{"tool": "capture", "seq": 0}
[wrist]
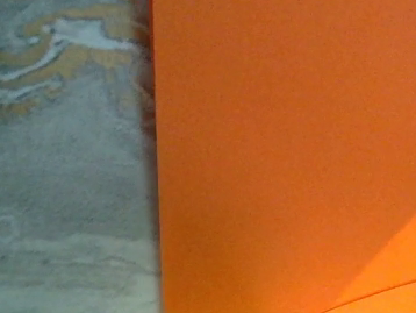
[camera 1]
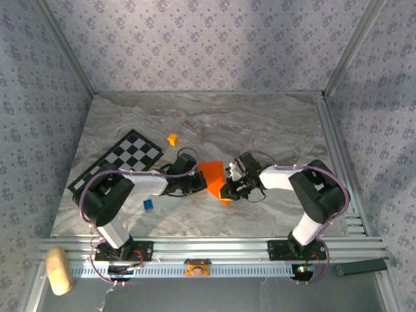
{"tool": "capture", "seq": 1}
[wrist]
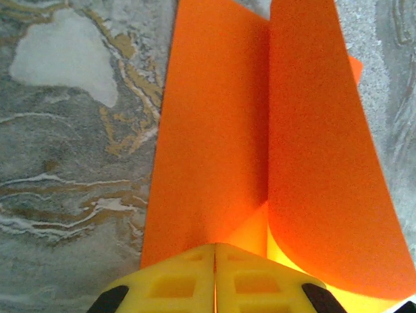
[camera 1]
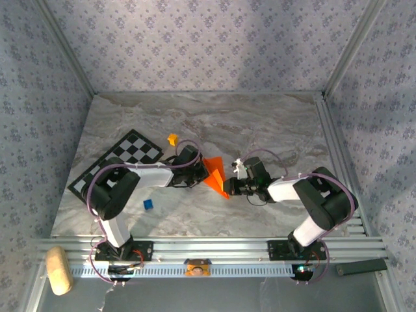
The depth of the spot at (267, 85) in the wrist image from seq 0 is 3.1 inches.
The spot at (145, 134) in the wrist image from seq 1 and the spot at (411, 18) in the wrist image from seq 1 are 6.6 inches apart.
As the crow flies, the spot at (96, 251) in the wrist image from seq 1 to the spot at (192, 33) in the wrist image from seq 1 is 2.6 inches.
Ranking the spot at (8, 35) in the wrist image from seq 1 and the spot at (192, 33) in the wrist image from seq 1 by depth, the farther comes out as the spot at (192, 33) in the wrist image from seq 1.
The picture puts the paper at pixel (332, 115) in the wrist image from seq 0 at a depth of 3.5 inches.
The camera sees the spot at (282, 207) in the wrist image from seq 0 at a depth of 3.4 inches.
